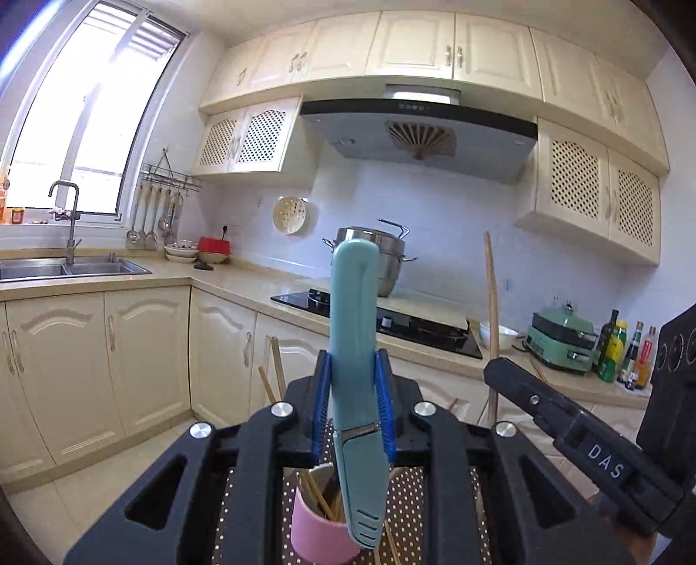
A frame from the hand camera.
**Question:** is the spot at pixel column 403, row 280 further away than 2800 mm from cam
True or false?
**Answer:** false

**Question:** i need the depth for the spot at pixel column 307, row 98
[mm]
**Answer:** 1044 mm

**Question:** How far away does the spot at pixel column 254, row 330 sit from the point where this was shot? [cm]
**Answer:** 87.7 cm

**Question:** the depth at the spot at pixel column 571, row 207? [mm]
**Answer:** 687 mm

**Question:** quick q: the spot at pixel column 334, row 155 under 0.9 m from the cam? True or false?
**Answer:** false

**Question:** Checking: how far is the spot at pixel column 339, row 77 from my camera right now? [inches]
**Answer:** 33.4 in

